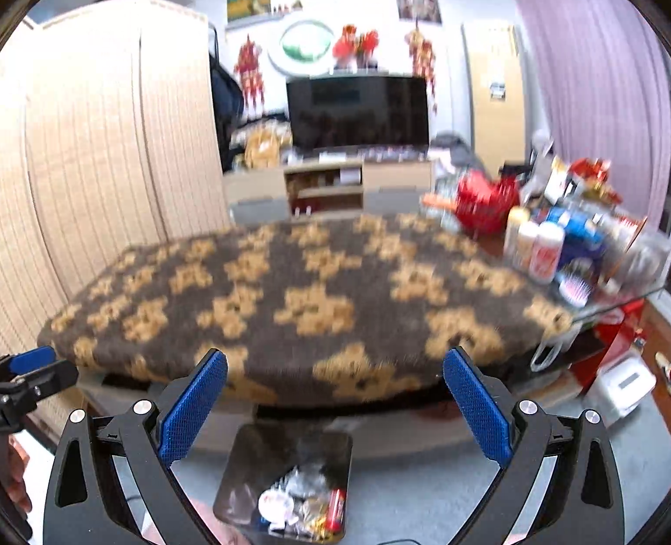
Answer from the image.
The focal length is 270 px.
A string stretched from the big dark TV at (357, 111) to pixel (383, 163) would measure 1.9 ft.
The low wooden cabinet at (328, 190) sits 5.8 ft from the camera.
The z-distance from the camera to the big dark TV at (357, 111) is 5.8 ft.
